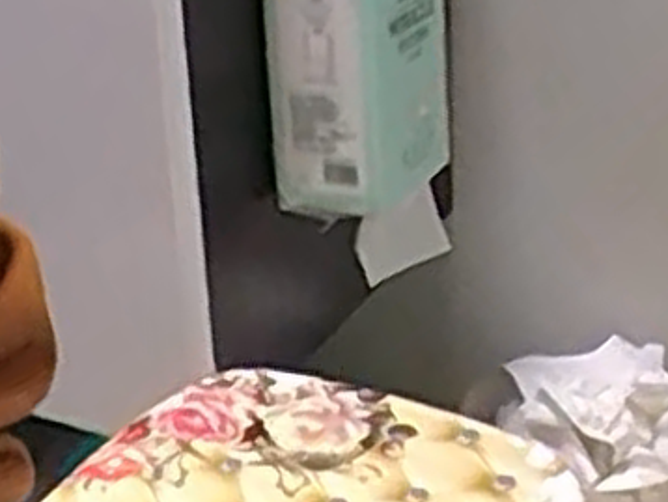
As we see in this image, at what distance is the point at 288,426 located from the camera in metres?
0.780

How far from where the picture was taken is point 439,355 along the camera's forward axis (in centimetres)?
119.4

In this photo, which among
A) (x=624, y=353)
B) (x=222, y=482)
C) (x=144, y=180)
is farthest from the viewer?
(x=624, y=353)

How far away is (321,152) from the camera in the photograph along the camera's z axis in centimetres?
89.5

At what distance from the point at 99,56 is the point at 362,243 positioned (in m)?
0.228

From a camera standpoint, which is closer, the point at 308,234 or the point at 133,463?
the point at 133,463

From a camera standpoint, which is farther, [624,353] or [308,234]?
[624,353]

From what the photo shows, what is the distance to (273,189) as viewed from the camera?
0.918 metres

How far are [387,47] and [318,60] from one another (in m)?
0.047

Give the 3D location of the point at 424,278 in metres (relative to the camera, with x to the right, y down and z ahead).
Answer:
(0.083, 0.025, 1.221)

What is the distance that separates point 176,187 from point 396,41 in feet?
0.589

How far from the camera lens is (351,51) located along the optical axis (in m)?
0.860

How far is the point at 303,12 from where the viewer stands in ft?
2.842

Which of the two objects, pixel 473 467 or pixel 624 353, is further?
pixel 624 353

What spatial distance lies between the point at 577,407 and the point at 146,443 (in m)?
0.460

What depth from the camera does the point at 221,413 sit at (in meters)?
0.791

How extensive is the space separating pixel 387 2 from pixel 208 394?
0.918 feet

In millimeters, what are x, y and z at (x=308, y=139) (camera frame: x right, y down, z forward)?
(-17, -76, 894)

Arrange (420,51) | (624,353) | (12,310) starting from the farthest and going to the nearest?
(624,353)
(420,51)
(12,310)

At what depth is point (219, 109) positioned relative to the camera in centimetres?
89.5

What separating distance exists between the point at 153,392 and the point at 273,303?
0.249m

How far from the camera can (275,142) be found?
2.974ft

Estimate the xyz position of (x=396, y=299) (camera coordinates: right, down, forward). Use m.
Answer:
(0.057, 0.044, 1.228)
